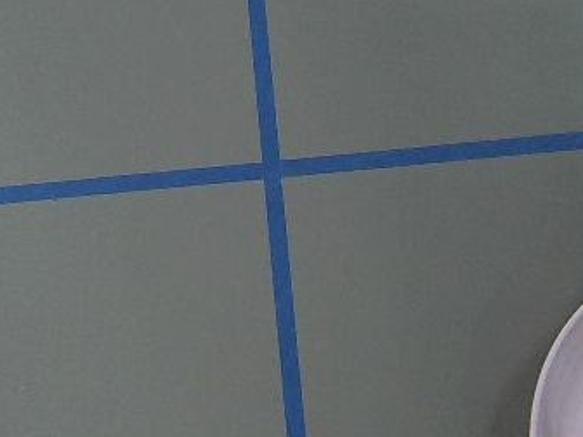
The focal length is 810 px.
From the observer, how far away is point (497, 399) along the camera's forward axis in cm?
42.9

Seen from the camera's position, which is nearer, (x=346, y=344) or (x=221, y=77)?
(x=346, y=344)

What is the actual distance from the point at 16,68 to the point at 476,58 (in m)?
0.265

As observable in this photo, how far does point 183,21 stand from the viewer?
18.67 inches

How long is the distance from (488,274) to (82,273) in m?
0.223

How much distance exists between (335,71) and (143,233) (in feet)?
0.470

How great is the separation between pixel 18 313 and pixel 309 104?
7.93 inches

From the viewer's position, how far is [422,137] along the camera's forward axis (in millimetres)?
459

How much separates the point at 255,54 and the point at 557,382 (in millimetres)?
244

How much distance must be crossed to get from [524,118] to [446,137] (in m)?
0.045

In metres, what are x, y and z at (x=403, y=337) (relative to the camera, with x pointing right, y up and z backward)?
(0.060, -0.064, -0.436)

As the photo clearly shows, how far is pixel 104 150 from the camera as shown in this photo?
1.502ft

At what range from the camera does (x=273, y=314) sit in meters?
0.438

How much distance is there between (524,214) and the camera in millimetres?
450

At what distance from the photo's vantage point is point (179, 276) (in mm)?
443

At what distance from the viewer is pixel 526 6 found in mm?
475

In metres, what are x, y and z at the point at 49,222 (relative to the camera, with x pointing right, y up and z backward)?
(-0.137, -0.002, -0.449)

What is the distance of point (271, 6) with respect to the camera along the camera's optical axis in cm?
47.6

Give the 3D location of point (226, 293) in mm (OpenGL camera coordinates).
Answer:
(-36, -42, -441)

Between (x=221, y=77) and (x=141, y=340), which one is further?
(x=221, y=77)

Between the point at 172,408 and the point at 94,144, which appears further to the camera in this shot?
the point at 94,144
